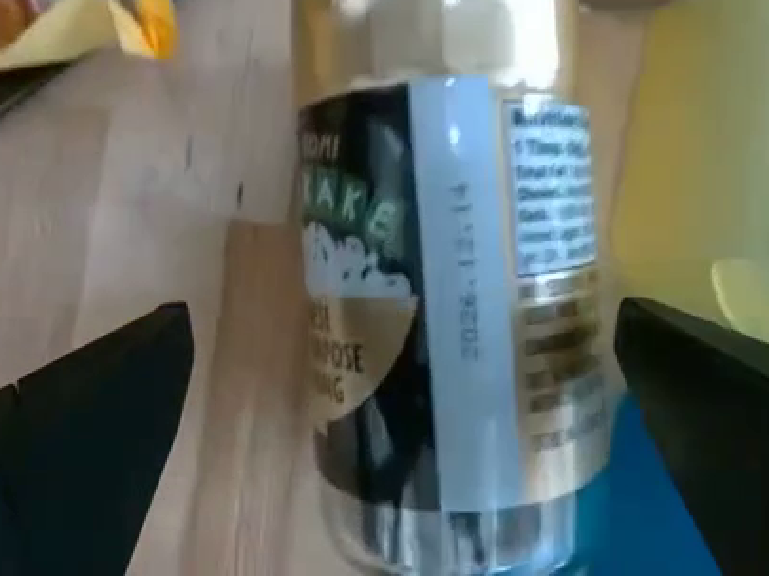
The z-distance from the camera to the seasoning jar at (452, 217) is 3.9 inches.
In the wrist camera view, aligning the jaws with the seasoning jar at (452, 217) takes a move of 0.2 inches to the right and 0.9 inches up.
